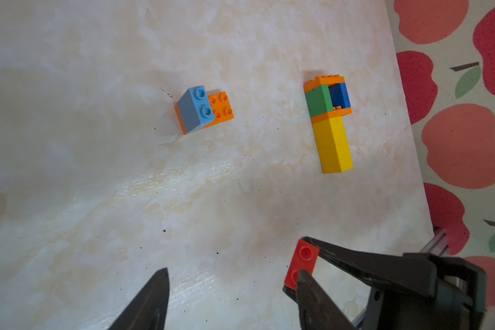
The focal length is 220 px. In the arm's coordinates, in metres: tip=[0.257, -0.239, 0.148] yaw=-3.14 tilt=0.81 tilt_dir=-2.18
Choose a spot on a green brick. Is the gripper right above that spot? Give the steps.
Green brick: pixel (317, 97)
Where the gripper would land: (160, 232)
Error right in the image ≈ 0.217 m
Error up in the image ≈ 0.172 m
Image right, in the arm's axes = (cos(yaw), sin(yaw)) = (cos(-3.14), sin(-3.14)) = (-1.000, -0.002)
Image up, in the arm's axes = (-sin(yaw), cos(yaw)) = (0.002, -1.000)
Move = error right × image right + error up × image up = 0.217 × (-1.000, -0.002) + 0.172 × (0.002, -1.000) = (-0.217, -0.172) m
Goal = tip + move = (0.257, -0.239) + (-0.217, -0.172) = (0.040, -0.411) m
Distance to move = √((-0.217)² + (-0.172)²) = 0.277 m
Lined up (within 0.02 m)? 0.277 ≥ 0.02, so no
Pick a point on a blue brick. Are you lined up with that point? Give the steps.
Blue brick: pixel (197, 117)
Where the gripper would land: (160, 232)
Error right in the image ≈ 0.016 m
Error up in the image ≈ 0.099 m
Image right, in the arm's axes = (cos(yaw), sin(yaw)) = (cos(-3.14), sin(-3.14)) = (-1.000, -0.002)
Image up, in the arm's axes = (-sin(yaw), cos(yaw)) = (0.002, -1.000)
Move = error right × image right + error up × image up = 0.016 × (-1.000, -0.002) + 0.099 × (0.002, -1.000) = (-0.016, -0.099) m
Goal = tip + move = (0.257, -0.239) + (-0.016, -0.099) = (0.241, -0.338) m
Distance to move = √((-0.016)² + (-0.099)²) = 0.100 m
Lined up (within 0.02 m)? 0.100 ≥ 0.02, so no
